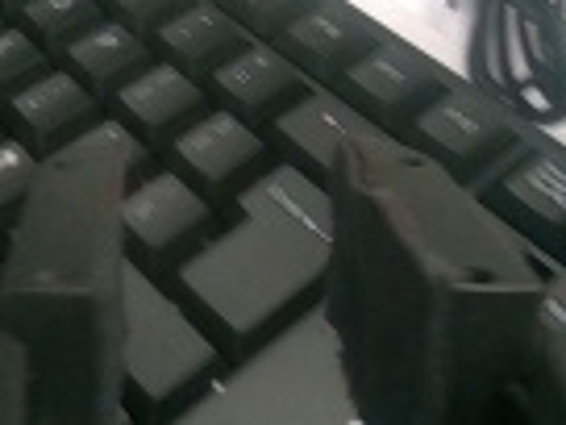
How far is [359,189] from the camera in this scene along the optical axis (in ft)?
0.311

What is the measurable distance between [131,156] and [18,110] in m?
0.028

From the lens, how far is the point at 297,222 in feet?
0.571

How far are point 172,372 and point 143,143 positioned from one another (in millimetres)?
55

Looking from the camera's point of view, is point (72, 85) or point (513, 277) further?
point (72, 85)

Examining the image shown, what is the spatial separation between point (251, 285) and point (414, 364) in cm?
8.6

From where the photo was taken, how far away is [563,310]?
0.546 feet

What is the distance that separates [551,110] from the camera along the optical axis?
21.1cm

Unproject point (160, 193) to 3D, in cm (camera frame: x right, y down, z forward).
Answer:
(-2.5, -0.4, 17.6)

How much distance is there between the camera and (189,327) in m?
0.160

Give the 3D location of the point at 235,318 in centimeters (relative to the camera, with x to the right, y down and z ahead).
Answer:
(-0.9, 1.9, 16.2)

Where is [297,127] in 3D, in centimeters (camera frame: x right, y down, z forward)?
(0.2, -1.8, 18.8)

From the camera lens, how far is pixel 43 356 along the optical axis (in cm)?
7.5

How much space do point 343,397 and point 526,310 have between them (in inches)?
3.39

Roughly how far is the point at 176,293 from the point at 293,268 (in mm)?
22

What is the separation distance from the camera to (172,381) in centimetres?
15.4

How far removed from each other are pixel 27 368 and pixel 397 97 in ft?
0.446

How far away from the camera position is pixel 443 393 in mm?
78

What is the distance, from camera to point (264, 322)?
0.162 metres
